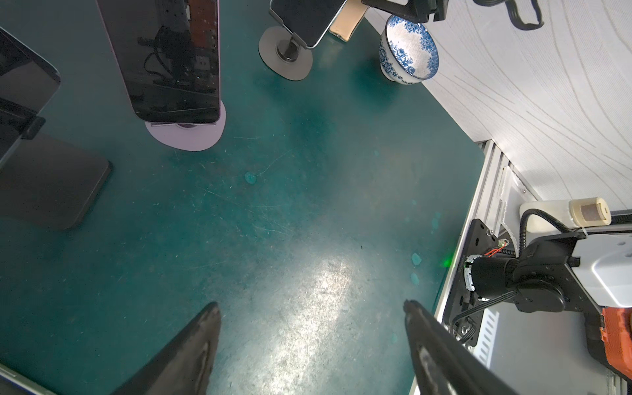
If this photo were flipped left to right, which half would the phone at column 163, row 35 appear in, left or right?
Right
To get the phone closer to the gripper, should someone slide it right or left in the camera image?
Right
